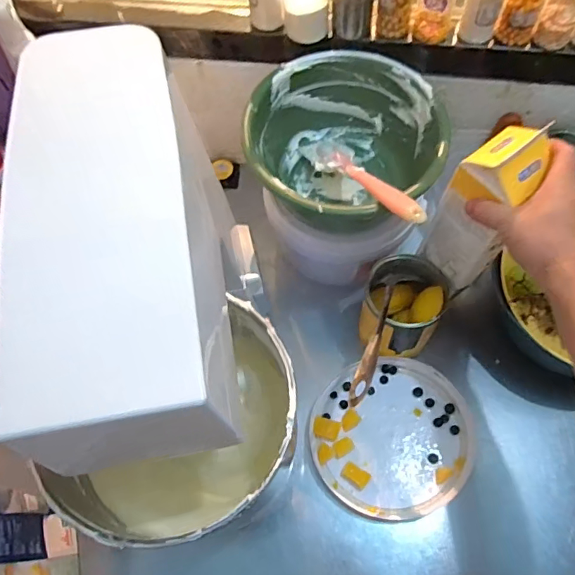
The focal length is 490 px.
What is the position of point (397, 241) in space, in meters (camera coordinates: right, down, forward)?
(0.138, -0.051, 0.607)

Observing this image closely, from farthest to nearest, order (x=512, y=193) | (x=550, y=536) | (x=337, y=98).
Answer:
(x=337, y=98), (x=550, y=536), (x=512, y=193)

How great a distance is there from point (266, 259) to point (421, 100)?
1.138ft

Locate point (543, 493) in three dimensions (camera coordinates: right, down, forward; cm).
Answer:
(31.6, 25.2, 54.2)

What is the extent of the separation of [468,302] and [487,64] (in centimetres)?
40.6

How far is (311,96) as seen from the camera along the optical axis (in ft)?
2.18

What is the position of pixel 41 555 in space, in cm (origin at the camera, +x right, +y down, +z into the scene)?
(-26.5, 29.3, 50.8)

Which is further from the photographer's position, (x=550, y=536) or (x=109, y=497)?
(x=550, y=536)

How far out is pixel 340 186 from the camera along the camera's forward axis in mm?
658

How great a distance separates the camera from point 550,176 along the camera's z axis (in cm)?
44.9

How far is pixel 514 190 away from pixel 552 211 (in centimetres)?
4.2

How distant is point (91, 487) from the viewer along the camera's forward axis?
0.46m

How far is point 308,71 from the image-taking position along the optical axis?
2.093 ft

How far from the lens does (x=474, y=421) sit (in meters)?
0.60

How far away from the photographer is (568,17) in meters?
0.58

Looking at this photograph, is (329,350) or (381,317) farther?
(329,350)

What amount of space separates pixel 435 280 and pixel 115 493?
1.427ft

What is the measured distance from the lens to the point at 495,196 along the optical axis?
0.46 meters

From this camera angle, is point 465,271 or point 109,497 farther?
point 465,271

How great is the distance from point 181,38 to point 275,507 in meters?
0.70

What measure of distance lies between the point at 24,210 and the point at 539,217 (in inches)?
15.96

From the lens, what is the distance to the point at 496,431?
0.59m

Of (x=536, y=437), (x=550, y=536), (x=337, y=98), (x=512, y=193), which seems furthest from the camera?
(x=337, y=98)
